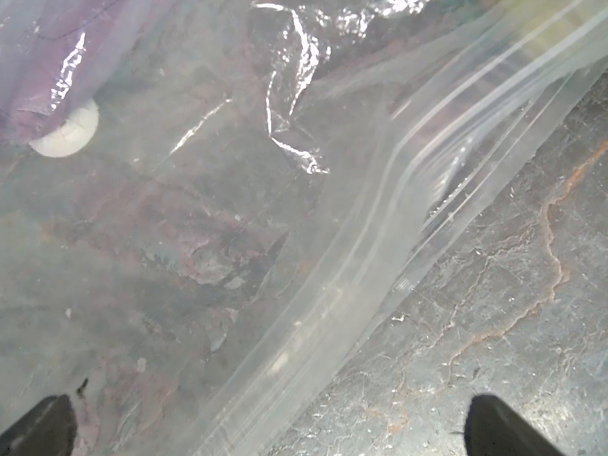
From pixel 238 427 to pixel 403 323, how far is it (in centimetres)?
11.7

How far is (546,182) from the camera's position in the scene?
0.972ft

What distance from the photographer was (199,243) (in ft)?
0.859

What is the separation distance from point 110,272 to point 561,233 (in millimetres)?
301

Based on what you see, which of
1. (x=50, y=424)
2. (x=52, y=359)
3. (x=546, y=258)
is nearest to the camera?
(x=50, y=424)

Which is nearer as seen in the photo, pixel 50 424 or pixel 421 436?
pixel 50 424

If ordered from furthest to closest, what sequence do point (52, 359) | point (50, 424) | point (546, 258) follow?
point (546, 258) → point (52, 359) → point (50, 424)

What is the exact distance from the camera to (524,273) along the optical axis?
281 mm

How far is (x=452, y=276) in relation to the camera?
27.6cm

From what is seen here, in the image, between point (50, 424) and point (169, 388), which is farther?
point (169, 388)

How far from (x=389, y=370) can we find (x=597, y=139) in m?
0.215

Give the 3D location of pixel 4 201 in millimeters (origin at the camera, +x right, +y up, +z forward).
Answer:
(-212, 17, 260)

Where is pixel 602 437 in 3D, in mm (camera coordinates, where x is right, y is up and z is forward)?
(170, -112, 263)

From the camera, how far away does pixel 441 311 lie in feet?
0.888

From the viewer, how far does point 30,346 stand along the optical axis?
0.796 ft

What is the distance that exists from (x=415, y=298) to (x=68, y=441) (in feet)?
0.710

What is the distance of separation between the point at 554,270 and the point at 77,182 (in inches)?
12.84

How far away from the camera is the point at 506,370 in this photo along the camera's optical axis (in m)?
0.266

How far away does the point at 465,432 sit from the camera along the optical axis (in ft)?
0.346

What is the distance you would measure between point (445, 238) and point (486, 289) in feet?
0.126

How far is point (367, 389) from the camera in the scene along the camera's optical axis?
0.842ft

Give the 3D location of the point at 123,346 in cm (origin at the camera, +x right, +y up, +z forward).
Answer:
(-11.5, -7.0, 24.8)

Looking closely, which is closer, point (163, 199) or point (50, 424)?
point (50, 424)
